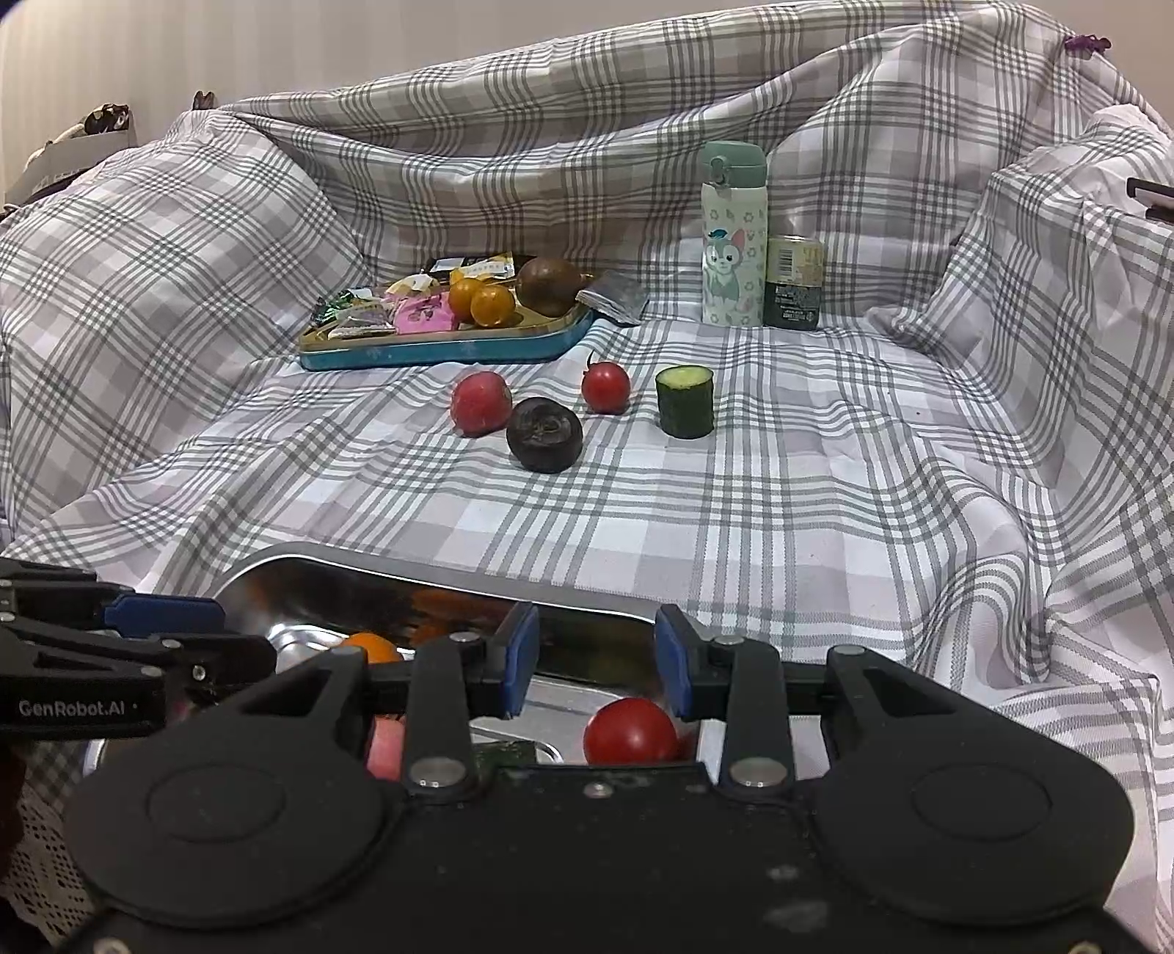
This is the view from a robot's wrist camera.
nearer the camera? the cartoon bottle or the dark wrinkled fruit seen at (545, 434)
the dark wrinkled fruit
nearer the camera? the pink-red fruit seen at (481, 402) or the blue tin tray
the pink-red fruit
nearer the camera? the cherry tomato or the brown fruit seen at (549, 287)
the cherry tomato
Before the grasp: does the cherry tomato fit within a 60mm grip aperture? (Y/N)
Y
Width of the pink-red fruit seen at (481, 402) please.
about 42mm
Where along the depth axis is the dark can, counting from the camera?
about 483mm
